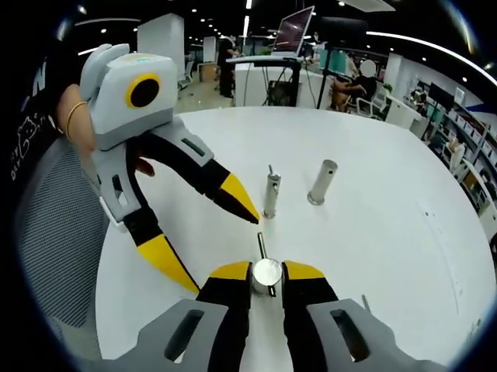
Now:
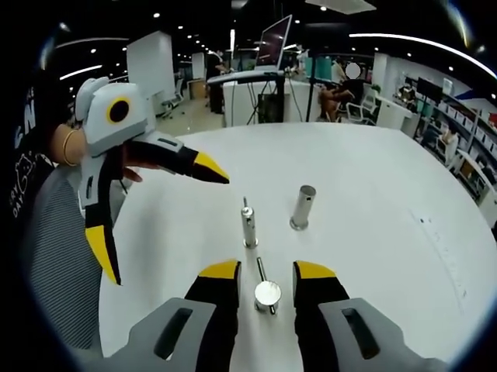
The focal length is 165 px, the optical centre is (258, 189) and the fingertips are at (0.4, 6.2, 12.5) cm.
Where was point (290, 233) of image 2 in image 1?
[306, 207]
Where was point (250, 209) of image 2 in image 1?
[277, 175]
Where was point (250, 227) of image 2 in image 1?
[274, 193]
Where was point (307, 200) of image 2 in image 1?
[329, 173]
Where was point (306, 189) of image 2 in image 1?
[328, 163]
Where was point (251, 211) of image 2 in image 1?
[278, 176]
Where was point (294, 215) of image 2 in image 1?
[313, 189]
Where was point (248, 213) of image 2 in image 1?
[275, 178]
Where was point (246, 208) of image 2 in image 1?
[272, 174]
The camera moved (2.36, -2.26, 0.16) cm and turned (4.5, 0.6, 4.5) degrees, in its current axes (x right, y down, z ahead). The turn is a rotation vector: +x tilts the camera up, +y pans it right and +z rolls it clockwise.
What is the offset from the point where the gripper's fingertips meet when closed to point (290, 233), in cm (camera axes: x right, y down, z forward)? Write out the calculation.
Match in image 1: (306, 207)
Lens distortion: small
Corrected for the turn = (306, 207) rotated by (-4.5, -0.6, -4.5) degrees = (306, 216)
Parallax in y = 216 - 233 = -17 px
Pixels from centre = 216 - 189 = 27 px
Depth = (focal length * move down - pixels from centre * move ahead) / parallax = (165 * (-2.26) - 27 * 0.16) / (-17) = (-372.9 - 4.32) / (-17) = -377.22 / (-17) = 22.2 cm
Right of the camera: about 4.4 cm
Down from the camera: about 6.2 cm
Offset = (right, down, depth) - fingertips = (4.4, 6.2, 22.2) - (0.4, 6.2, 12.5) = (4.0, 0.0, 9.7) cm
Between the fingers? no
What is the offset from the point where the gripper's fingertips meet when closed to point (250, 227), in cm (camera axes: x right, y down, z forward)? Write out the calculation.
Match in image 1: (274, 193)
Lens distortion: small
Corrected for the turn = (274, 193) rotated by (-4.5, -0.6, -4.5) degrees = (273, 205)
Parallax in x = 273 - 250 = 23 px
Pixels from centre = 273 - 258 = 15 px
Depth = (focal length * move right - pixels from centre * move ahead) / parallax = (165 * 2.36 - 15 * 0.16) / 23 = (389.4 - 2.4) / 23 = 387 / 23 = 16.8 cm
Right of the camera = (x - centre x) * depth / focal length = (250 - 258) * 16.8 / 165 = -0.8 cm
Down from the camera = (y - centre y) * depth / focal length = (227 - 189) * 16.8 / 165 = 3.9 cm
Offset = (right, down, depth) - fingertips = (-0.8, 3.9, 16.8) - (0.4, 6.2, 12.5) = (-1.2, -2.3, 4.3) cm
Between the fingers? no
